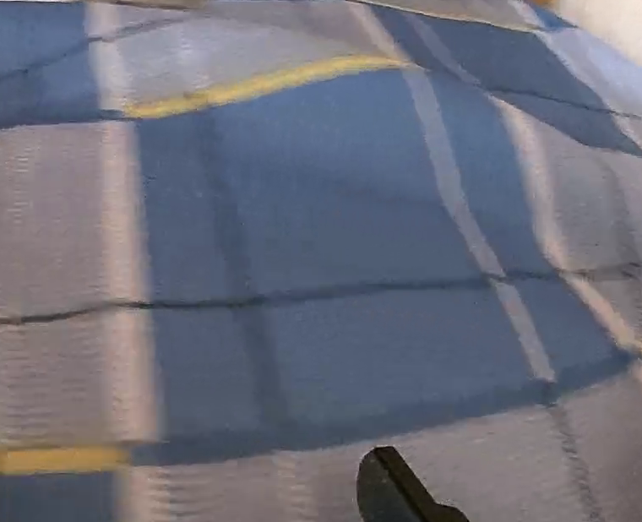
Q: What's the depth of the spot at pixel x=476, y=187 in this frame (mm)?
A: I'd estimate 206 millimeters.
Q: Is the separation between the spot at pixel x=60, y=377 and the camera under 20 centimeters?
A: yes
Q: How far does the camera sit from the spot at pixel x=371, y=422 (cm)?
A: Depth: 13.6 centimeters.
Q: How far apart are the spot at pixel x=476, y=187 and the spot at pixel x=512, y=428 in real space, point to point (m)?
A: Somewhere around 0.100 meters.
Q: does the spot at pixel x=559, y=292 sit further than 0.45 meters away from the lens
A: no
